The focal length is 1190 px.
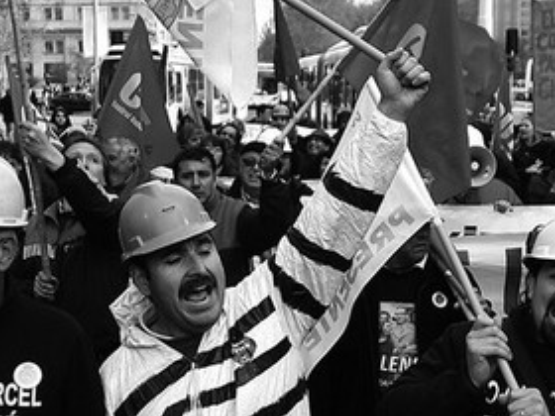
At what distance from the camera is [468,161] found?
460 centimetres

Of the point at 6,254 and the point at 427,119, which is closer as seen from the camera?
the point at 6,254

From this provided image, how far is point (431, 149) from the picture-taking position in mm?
4624

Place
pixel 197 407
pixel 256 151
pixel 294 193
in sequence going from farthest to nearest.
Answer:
pixel 256 151 > pixel 294 193 > pixel 197 407

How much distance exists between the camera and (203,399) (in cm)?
275

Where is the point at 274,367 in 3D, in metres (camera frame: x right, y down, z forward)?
(-0.01, 0.38, 2.86)

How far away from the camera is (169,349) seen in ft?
9.37

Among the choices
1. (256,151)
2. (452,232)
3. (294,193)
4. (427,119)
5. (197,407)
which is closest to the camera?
(197,407)

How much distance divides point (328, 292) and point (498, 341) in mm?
471

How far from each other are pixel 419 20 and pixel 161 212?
7.24 ft

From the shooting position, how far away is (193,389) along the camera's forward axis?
2.76m

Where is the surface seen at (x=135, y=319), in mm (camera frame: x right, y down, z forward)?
(-352, 279, 2975)

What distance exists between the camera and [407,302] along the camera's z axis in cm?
485

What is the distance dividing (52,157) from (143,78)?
284 centimetres

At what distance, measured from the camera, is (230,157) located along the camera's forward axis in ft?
42.0

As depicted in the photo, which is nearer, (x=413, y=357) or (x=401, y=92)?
(x=401, y=92)

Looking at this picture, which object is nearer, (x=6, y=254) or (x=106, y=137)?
(x=6, y=254)

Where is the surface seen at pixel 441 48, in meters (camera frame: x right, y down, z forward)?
(0.65, -0.63, 4.73)

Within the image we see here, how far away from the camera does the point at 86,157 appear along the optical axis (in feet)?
20.7

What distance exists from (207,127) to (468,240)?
9.69m

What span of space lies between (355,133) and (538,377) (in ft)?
2.85

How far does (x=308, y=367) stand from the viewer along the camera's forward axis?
329 cm

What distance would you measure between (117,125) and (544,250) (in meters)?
4.66
